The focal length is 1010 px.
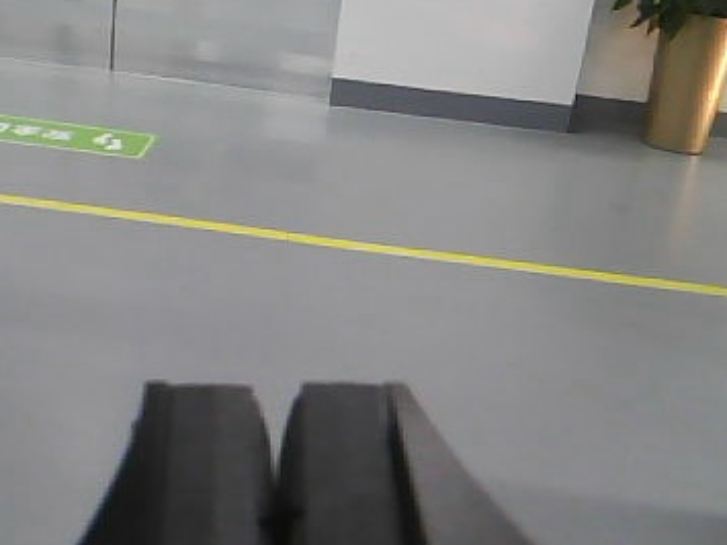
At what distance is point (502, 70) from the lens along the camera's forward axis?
3.913 m

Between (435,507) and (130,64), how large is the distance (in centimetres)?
405.2

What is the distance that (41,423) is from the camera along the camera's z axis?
1.723 m

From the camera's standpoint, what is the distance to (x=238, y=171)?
10.074ft

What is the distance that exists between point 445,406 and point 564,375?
31.7cm

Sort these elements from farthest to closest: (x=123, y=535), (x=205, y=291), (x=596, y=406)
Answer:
1. (x=205, y=291)
2. (x=596, y=406)
3. (x=123, y=535)

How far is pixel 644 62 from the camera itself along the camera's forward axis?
13.182 feet

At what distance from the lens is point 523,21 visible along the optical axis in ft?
12.599

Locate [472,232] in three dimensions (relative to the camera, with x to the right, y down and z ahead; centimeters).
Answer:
(30.4, -11.4, 284.7)

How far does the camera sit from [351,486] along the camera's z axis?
0.109 m

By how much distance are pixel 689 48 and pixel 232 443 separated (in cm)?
397.3

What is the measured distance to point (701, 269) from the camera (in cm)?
281.5

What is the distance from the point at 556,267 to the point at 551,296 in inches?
7.81

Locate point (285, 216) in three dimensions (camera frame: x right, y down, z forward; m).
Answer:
(-0.214, -0.156, 2.770)

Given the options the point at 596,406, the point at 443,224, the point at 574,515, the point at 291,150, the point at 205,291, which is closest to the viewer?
the point at 574,515

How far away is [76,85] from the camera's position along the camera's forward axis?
146.85 inches

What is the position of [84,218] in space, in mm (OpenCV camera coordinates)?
(-725, -139, 2563)

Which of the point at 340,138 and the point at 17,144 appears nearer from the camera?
the point at 17,144

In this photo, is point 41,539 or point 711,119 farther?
point 711,119

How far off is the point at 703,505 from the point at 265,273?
107.8 cm

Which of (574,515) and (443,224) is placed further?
(443,224)

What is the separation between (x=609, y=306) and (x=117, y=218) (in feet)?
4.131

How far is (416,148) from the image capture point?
3515 mm
